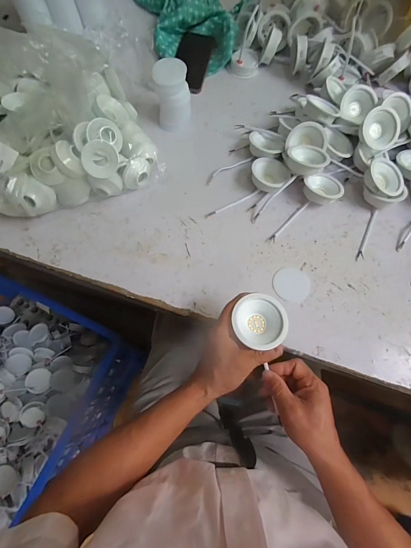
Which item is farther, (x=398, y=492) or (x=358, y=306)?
(x=398, y=492)

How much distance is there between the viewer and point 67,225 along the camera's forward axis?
0.512 m

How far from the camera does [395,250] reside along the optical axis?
498 mm

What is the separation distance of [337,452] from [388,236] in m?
0.368

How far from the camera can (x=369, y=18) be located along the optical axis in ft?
2.056

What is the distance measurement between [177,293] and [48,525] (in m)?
0.302

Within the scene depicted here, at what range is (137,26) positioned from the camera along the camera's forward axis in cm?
67.9

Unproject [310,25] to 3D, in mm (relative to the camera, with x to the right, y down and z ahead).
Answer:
(227, -536, 618)

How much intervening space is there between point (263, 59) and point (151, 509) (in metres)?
0.783

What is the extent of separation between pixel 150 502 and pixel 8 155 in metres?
0.524

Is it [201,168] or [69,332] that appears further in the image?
[69,332]

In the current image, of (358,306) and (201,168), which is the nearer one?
(358,306)

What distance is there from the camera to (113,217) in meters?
0.523

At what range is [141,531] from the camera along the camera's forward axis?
242 mm

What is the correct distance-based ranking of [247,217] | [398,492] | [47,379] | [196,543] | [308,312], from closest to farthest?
[196,543], [308,312], [247,217], [47,379], [398,492]

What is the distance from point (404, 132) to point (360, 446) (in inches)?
42.55

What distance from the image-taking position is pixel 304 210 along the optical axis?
1.714ft

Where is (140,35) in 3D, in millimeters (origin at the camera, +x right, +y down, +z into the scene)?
(-150, -555, 672)

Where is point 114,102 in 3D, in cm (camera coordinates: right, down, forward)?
(-15.7, -29.8, 50.2)

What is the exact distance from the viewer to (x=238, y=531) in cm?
24.4

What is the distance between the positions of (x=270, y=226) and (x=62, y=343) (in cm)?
85.9

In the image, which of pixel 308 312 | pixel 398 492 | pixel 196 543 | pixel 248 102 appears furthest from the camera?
pixel 398 492

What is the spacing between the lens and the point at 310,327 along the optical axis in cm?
45.3
